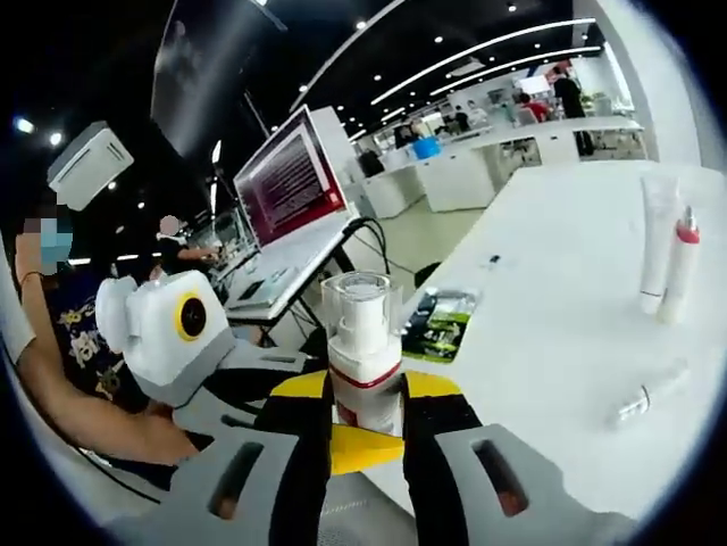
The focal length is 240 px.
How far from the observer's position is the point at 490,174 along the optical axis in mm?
2506

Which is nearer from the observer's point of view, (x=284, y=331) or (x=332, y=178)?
(x=332, y=178)

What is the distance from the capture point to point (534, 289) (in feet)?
1.050

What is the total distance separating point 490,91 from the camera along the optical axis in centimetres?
372.8

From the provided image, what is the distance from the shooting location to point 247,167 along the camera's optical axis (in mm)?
527

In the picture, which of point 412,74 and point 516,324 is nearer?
point 516,324

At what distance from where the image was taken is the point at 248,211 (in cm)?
59.6

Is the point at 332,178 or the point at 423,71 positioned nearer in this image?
the point at 332,178

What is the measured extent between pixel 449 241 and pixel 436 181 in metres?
0.959

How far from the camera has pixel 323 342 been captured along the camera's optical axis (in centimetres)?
160.5

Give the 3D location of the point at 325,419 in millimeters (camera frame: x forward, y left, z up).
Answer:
(76, 15, -56)

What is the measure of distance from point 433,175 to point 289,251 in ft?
8.973

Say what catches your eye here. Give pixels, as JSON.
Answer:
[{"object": "small bottle", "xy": [650, 393]}, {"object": "white tube", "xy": [656, 239]}, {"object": "red-topped bottle", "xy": [682, 264]}]

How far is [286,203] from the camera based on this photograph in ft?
1.630

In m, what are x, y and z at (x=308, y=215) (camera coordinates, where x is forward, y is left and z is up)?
(0.476, 0.117, 0.109)

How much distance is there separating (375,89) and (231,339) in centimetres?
566.0

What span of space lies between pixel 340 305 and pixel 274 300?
223 millimetres

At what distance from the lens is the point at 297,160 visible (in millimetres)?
433
